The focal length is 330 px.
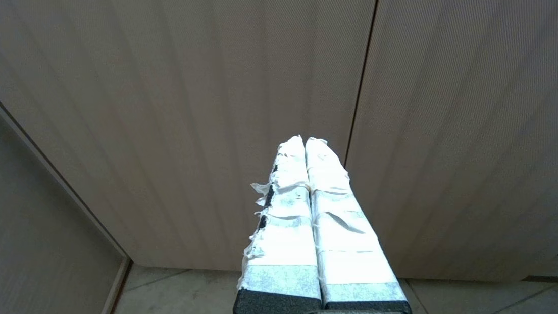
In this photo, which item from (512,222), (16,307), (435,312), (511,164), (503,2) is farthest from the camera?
(435,312)

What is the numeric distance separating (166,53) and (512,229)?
0.579 metres

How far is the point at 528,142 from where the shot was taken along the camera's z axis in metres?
0.385

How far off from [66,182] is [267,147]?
0.351m

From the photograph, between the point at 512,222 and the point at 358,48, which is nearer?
the point at 358,48

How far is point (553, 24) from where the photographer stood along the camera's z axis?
284 millimetres

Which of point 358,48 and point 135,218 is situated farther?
point 135,218

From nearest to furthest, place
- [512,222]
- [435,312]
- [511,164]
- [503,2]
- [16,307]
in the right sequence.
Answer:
[503,2]
[511,164]
[16,307]
[512,222]
[435,312]

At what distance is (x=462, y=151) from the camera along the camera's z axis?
1.322 feet

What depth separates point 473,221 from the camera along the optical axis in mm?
519

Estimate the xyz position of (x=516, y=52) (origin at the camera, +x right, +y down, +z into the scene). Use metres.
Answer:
(0.219, -0.096, 0.304)

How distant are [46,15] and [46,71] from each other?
7.0 centimetres

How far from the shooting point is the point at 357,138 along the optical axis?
15.51 inches

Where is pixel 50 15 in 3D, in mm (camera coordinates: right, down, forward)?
(-210, -130, 303)

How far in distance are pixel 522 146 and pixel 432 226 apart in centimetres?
19.6

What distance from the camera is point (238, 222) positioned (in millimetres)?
555

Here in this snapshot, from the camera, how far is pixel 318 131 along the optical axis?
1.273 ft

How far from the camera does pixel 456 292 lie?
720 mm

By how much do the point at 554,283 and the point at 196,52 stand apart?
0.904 metres

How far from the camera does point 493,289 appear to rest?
722 mm

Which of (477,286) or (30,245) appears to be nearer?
(30,245)

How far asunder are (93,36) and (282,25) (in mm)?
181

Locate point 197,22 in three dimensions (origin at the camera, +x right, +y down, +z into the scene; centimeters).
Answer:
(-7.3, -12.1, 30.0)
